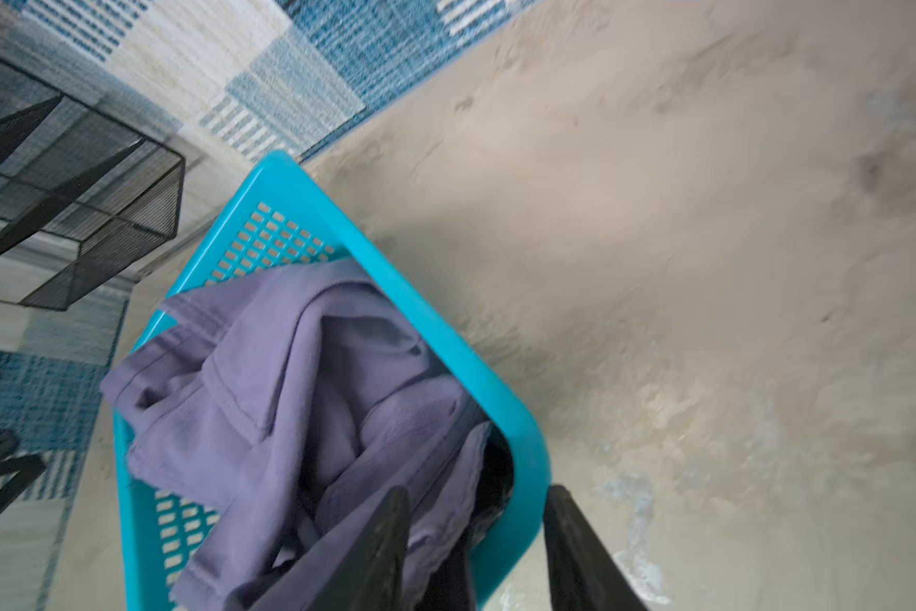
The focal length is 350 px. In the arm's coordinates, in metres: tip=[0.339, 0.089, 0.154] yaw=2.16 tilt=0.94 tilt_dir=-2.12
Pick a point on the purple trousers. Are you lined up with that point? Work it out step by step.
Purple trousers: at (286, 391)
Where the gripper would land if lowered straight down: (535, 497)
Offset right in the picture ≈ -0.145 m
Offset up in the picture ≈ 0.044 m
Picture right, in the arm's axes = (cos(yaw), sin(yaw)) = (cos(2.16), sin(2.16)) = (-0.556, 0.831)
Picture up, in the arm's axes = (-sin(yaw), cos(yaw)) = (-0.831, -0.556)
Move = offset right * picture right + offset up * picture up = -0.145 * (-0.556, 0.831) + 0.044 * (-0.831, -0.556) = (0.044, -0.145) m
Goal = tip + move = (0.339, 0.089) + (0.044, -0.145) = (0.383, -0.056) m
Length of the move = sqrt(0.044^2 + (-0.145)^2) = 0.152 m
Lined up (within 0.02 m)? 0.152 >= 0.02, so no
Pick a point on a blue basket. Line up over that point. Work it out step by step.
Blue basket: at (470, 367)
Where the gripper would land if lowered straight down: (535, 497)
Offset right in the picture ≈ -0.025 m
Offset up in the picture ≈ 0.046 m
Picture right, in the arm's axes = (cos(yaw), sin(yaw)) = (cos(2.16), sin(2.16)) = (-0.556, 0.831)
Picture up, in the arm's axes = (-sin(yaw), cos(yaw)) = (-0.831, -0.556)
Move = offset right * picture right + offset up * picture up = -0.025 * (-0.556, 0.831) + 0.046 * (-0.831, -0.556) = (-0.024, -0.046) m
Goal = tip + move = (0.339, 0.089) + (-0.024, -0.046) = (0.315, 0.043) m
Length of the move = sqrt((-0.024)^2 + (-0.046)^2) = 0.052 m
Lined up before the move (within 0.02 m)? 0.052 >= 0.02, so no
